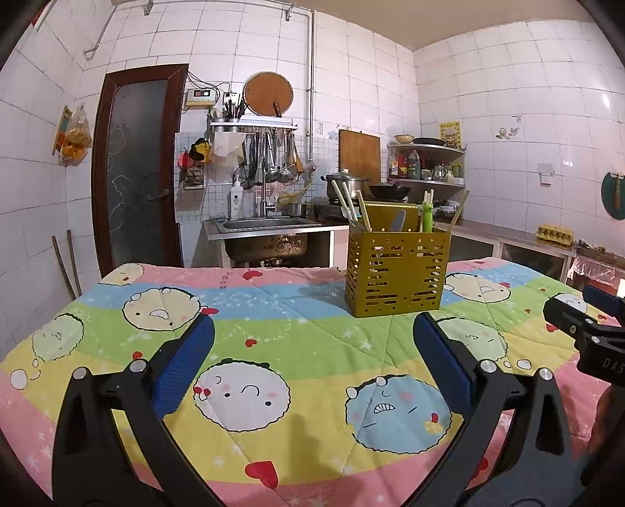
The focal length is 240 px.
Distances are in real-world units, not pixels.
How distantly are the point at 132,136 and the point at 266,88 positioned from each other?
99.5 centimetres

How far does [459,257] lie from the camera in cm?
148.4

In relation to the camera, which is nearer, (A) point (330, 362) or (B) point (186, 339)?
(B) point (186, 339)

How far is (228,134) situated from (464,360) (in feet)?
5.012

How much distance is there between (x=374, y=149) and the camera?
6.362 ft

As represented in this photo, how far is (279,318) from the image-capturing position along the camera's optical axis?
326mm

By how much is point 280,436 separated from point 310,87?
1986 mm

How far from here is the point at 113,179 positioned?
1.130m

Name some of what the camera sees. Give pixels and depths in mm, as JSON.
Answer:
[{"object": "yellow utensil caddy", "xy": [397, 273], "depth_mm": 334}, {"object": "cartoon-print tabletop", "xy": [274, 335], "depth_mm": 287}]

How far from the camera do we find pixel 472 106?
1.584 m

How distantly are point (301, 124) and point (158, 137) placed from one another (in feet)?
3.379

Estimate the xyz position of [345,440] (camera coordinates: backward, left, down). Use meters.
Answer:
(-0.141, -0.026, 0.149)

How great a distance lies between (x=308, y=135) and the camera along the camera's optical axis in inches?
64.86

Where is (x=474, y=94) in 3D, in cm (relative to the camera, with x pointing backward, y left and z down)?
(-152.4, -150.7, -143.1)

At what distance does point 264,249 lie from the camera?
3.876 feet

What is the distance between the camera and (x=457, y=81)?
5.345ft

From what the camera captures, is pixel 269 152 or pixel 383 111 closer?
pixel 269 152

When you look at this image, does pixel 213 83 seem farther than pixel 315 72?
No
